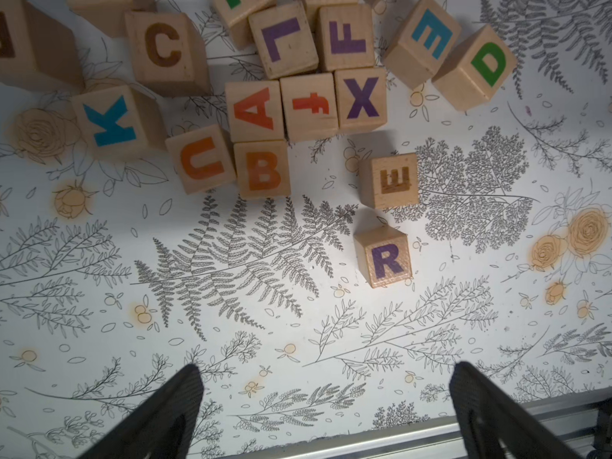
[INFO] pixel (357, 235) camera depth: 18.8 cm.
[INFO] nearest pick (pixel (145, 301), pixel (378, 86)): Pixel (378, 86).
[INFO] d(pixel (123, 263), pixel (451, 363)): 27.0 cm.
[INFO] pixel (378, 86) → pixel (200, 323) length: 19.3 cm.
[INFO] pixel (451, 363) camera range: 22.0 cm.
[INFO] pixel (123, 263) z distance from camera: 18.5 cm.
